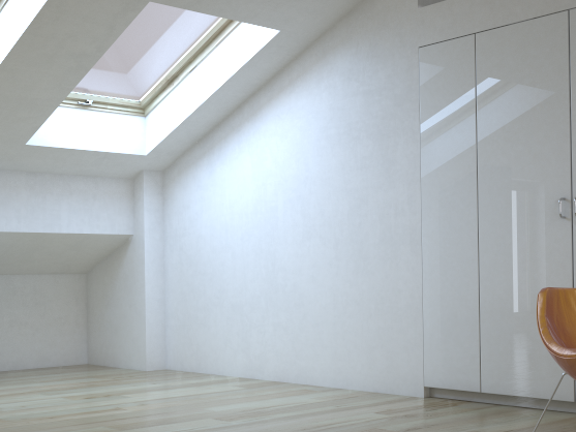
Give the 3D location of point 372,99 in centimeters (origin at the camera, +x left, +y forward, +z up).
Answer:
(-57, 622, 78)

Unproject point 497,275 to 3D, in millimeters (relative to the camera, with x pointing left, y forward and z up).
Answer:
(-1246, 5402, -354)

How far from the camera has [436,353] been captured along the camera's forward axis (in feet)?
18.8

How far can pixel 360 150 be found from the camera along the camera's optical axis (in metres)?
6.29

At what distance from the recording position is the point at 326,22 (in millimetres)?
6462

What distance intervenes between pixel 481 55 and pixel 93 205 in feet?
12.0

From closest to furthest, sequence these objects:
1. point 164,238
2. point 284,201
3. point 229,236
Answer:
point 284,201 < point 229,236 < point 164,238

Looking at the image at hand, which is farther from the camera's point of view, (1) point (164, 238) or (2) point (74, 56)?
(1) point (164, 238)

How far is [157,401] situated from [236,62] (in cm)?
253

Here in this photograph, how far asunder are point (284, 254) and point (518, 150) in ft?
7.00

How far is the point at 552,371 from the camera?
5.09m

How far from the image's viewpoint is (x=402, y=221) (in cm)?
598

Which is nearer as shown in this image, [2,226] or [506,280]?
[506,280]

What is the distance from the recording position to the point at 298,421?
495 centimetres

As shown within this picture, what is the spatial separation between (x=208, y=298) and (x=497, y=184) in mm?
2944

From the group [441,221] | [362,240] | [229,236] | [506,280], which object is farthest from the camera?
[229,236]

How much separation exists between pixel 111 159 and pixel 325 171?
1996mm

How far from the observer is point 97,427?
487cm

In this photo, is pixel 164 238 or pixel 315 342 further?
pixel 164 238

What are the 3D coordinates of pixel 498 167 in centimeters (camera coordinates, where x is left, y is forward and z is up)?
(-125, 542, 28)

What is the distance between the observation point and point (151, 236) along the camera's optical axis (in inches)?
312

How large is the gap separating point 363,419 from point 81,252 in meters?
3.89

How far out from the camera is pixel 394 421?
4886 mm
